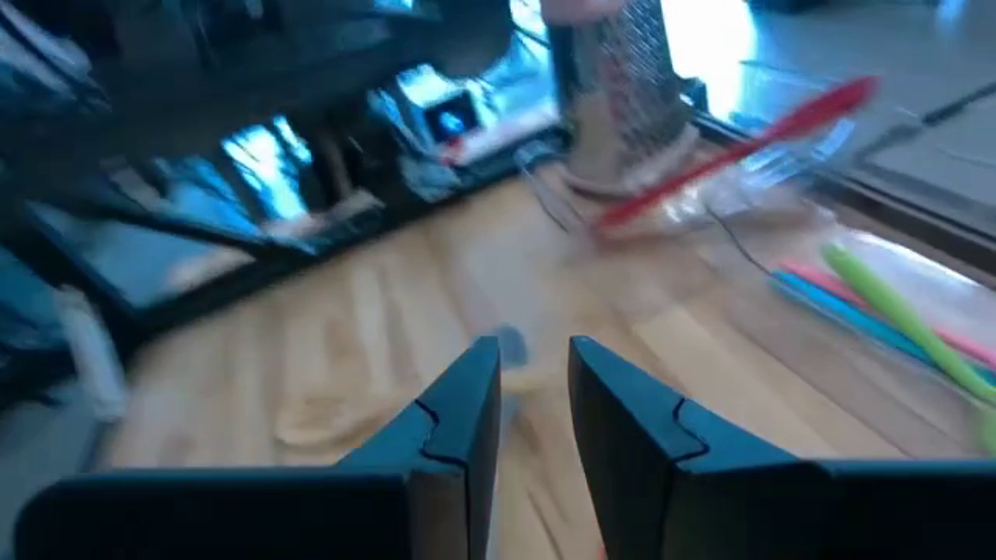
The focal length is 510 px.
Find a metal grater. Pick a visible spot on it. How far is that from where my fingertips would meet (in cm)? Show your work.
Where the fingertips would meet: pixel (543, 362), depth ≈ 10.9 cm
Metal grater: pixel (624, 109), depth ≈ 49.9 cm
Ahead = object depth - fingertip depth = 49.9 - 10.9 = 39.0 cm
Right of the fingertips ≈ 11.8 cm
Down from the fingertips ≈ -18.3 cm
Distance = √(ahead² + right² + down²) = √(39.0² + 11.8² + (-18.3)²) = 44.7 cm
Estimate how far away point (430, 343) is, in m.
0.477
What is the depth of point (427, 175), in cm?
66.9
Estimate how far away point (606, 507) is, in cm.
8.5
